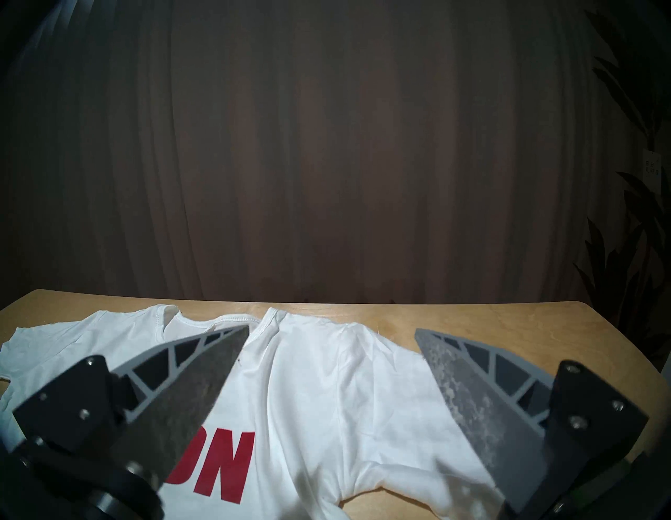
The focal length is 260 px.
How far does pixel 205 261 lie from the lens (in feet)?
3.471

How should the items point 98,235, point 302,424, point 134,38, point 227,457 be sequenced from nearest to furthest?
point 227,457, point 302,424, point 134,38, point 98,235

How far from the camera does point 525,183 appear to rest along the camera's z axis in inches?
31.65

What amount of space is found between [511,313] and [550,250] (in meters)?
0.775

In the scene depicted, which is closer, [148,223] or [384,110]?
[384,110]

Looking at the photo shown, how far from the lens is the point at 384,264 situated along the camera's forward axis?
999 millimetres

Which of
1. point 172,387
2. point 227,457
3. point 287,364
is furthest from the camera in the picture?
point 287,364

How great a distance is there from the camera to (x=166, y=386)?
0.061 meters

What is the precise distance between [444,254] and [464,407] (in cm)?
94.6

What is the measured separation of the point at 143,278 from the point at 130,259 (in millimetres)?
105

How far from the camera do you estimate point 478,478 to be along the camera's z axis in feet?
0.467

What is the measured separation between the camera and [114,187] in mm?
970

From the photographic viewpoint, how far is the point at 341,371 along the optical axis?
0.826ft

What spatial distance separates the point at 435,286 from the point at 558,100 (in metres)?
0.812

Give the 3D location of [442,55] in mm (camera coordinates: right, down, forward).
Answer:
(354, -650, 713)

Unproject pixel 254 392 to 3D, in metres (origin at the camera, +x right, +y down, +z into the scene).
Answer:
(-0.076, 0.131, 0.238)

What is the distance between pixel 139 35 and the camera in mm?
754

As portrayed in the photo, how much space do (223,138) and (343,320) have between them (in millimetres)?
864

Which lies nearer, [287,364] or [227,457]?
[227,457]

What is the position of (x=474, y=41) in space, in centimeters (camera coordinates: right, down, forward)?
(46.2, -70.4, 67.8)

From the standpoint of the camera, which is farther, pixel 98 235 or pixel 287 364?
pixel 98 235

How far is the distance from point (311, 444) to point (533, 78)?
113.7 centimetres

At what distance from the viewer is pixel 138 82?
32.15 inches
